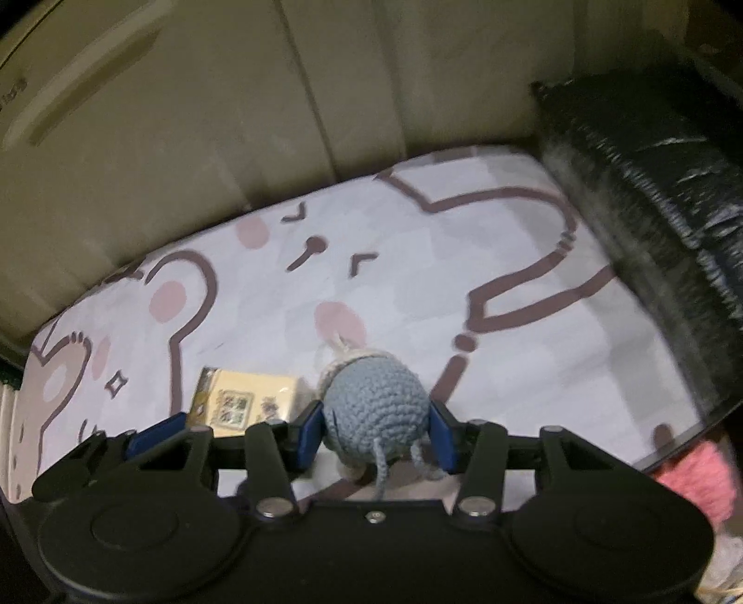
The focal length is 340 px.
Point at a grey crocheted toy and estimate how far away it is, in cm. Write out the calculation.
Location: (375, 410)
Edge pixels: (327, 431), (428, 416)
Size in the image = sqrt((428 - 327)^2 + (431 - 416)^2) = 102 px
Actual size ≈ 3.8 cm
Distance from the camera = focal length * actual size / size in the image = 340 * 3.8 / 102 = 12.7 cm
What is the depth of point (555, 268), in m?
0.21
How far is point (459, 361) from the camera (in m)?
0.20
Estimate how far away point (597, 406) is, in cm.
16.6
